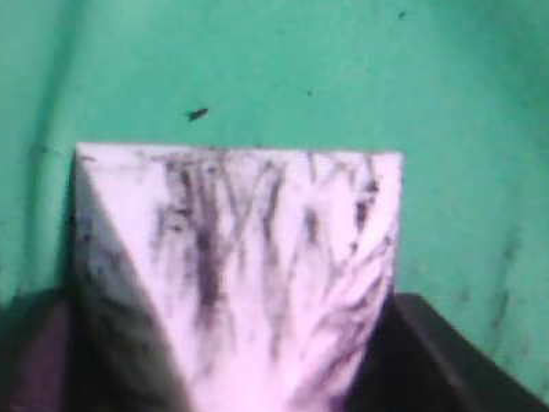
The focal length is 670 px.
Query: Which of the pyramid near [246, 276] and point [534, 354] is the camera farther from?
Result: The more distant is point [534, 354].
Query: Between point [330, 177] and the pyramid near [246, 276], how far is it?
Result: Close to 2.2 cm.
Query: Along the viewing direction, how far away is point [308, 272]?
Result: 10.9 cm, roughly.
